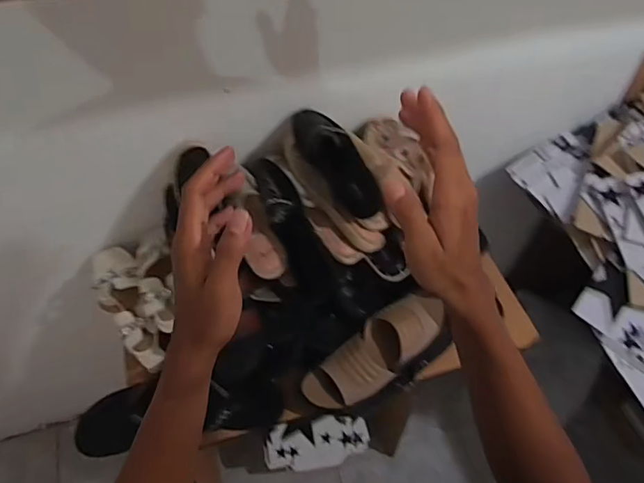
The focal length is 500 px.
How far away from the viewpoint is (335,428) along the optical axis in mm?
1373

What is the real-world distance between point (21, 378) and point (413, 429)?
1.240 metres

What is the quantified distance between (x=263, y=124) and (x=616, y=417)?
153.6cm

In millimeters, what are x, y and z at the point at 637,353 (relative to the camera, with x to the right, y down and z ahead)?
(600, 213, 949)

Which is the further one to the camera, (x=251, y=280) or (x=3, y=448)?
(x=3, y=448)

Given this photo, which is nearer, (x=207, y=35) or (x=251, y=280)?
(x=207, y=35)

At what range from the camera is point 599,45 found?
1.100 metres

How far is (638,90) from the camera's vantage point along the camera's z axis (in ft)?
3.811

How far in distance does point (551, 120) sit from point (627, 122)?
15.8 cm

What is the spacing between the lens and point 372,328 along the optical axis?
36.21 inches

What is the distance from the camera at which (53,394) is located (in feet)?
5.344

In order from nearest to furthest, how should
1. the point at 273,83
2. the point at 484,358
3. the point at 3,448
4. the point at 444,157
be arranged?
the point at 444,157 → the point at 484,358 → the point at 273,83 → the point at 3,448

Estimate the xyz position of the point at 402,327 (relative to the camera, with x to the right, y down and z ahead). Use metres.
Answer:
(0.143, 0.153, 0.886)

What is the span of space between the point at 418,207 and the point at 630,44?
1.036 m

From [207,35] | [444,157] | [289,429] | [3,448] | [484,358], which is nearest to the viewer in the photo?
[444,157]

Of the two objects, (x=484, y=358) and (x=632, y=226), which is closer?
(x=484, y=358)

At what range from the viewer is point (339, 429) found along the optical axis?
4.513 ft

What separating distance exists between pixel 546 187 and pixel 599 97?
0.879 ft

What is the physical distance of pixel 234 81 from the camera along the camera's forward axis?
0.812m

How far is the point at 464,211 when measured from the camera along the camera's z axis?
1.219ft

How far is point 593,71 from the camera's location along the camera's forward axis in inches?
44.83

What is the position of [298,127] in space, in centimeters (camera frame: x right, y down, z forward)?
(-4.3, -20.5, 89.7)

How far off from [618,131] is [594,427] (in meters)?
1.076
